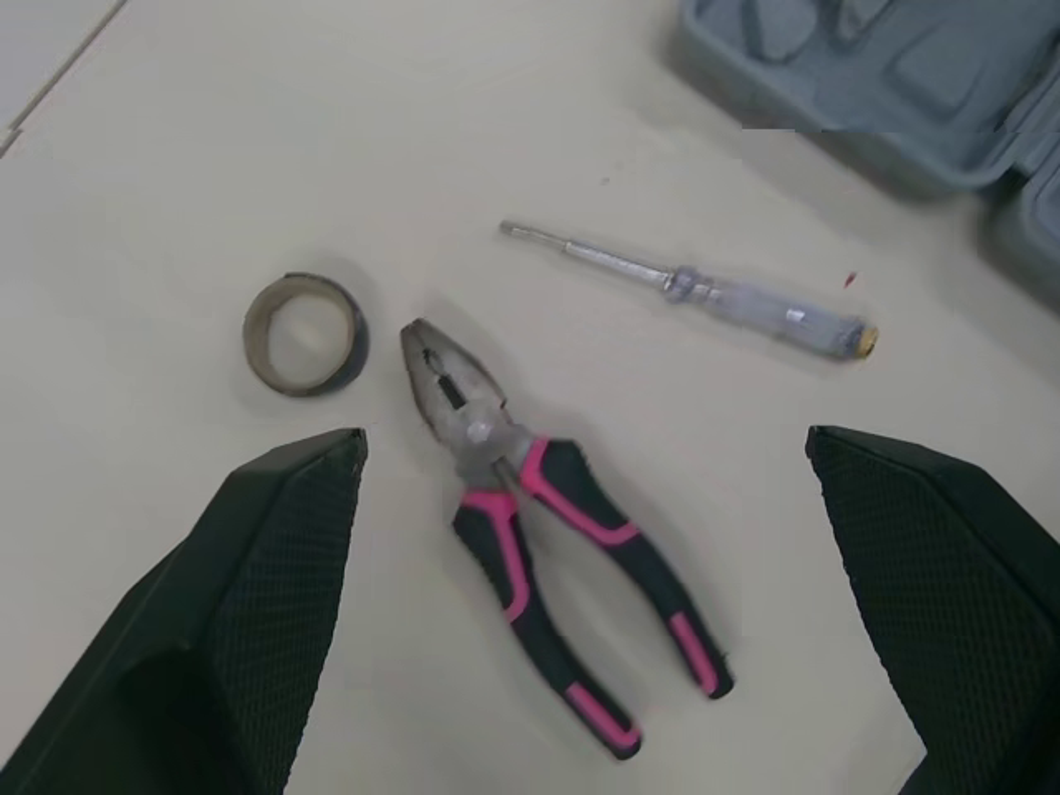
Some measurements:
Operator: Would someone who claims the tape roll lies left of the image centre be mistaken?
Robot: No
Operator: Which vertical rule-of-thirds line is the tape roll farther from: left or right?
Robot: Right
